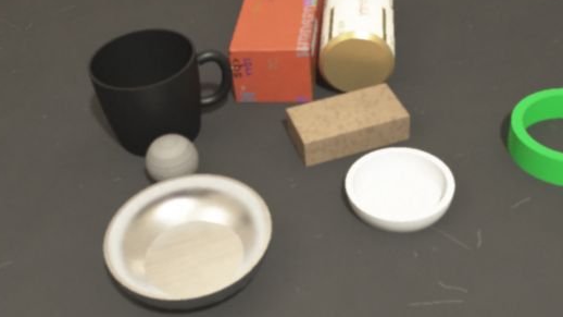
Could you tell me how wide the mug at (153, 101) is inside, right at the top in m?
Around 0.086 metres.
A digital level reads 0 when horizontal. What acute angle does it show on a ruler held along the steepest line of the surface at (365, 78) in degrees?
Around 90 degrees.
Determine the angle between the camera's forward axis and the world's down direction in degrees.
Around 49 degrees.
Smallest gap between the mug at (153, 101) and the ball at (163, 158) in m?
Around 0.009 metres.
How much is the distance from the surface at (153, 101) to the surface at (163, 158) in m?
Around 0.048 metres.
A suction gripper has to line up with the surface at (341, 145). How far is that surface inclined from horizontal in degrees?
Around 90 degrees.
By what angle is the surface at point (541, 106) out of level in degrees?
Around 90 degrees.
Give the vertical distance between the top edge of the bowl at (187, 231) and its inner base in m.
Around 0.027 metres.
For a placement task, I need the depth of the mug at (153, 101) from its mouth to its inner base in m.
Around 0.075 metres.
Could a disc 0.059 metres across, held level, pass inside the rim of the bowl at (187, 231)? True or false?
True.
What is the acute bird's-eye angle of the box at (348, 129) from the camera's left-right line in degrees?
Around 17 degrees.
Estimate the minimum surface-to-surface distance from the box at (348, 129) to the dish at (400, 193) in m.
Around 0.022 metres.
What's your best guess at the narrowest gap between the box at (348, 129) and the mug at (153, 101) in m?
Around 0.057 metres.
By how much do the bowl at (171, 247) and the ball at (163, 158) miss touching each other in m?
Around 0.014 metres.
